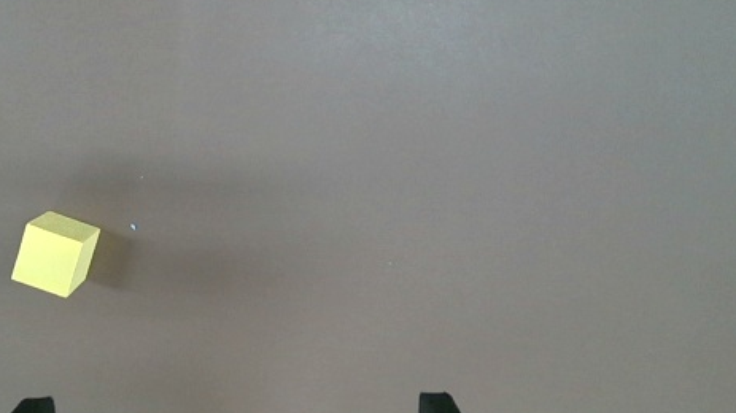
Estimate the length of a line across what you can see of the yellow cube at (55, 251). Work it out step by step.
True span ≈ 7.9 cm
Edge pixels: (43, 290), (67, 217)
Span in the image = √((67 − 43)² + (290 − 217)²) = 77 px
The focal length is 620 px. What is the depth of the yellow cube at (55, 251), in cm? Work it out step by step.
Depth = focal length × true span / span in the image = 620 × 7.9 / 77 = 63.6 cm
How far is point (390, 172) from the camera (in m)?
0.650
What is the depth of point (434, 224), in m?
0.658
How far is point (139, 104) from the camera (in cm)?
64.7
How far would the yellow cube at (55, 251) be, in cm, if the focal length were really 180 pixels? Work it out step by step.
Depth = focal length × true span / span in the image = 180 × 7.9 / 77 = 18.5 cm
